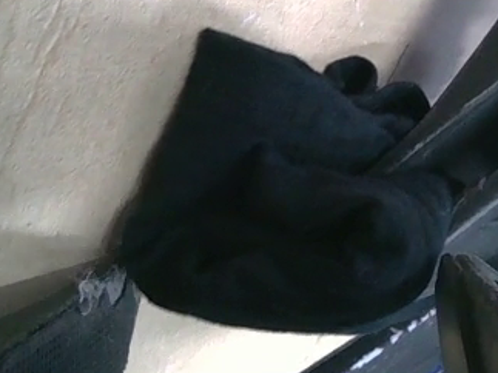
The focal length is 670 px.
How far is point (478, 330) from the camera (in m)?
0.12
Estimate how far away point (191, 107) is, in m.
0.14
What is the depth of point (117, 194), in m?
0.14
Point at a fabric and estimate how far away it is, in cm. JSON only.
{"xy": [284, 242], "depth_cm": 14.8}
